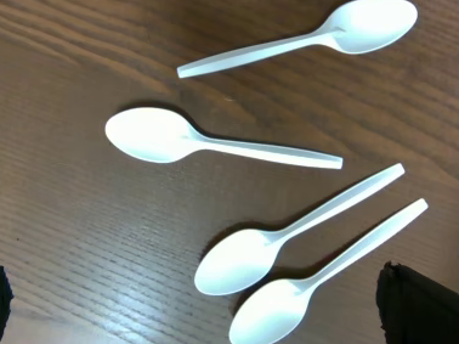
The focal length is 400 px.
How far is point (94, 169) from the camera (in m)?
0.288
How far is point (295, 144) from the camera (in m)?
0.284
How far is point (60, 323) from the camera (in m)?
0.288
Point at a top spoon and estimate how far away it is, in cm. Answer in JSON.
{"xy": [330, 35], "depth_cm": 28.0}
